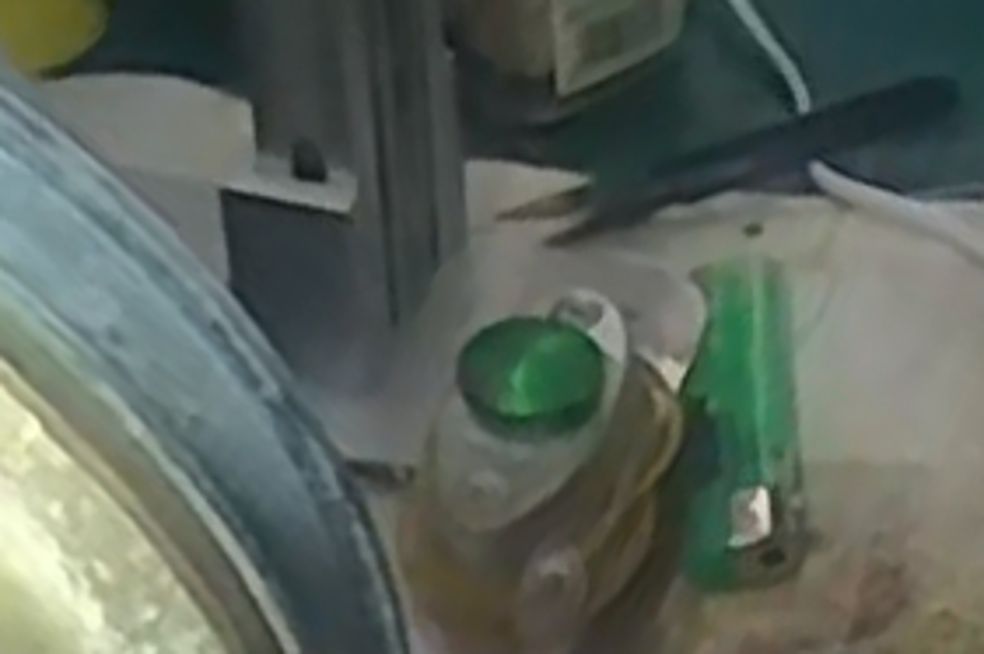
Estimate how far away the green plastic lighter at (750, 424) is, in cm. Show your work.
Edges: (736, 260), (744, 589)
True size ≈ 6.0 cm
Apparent size = √((744 - 736)² + (589 - 260)²) = 329 px
Focal length ≈ 2240 px
Depth = focal length × true size / apparent size = 2240 × 6.0 / 329 = 40.9 cm
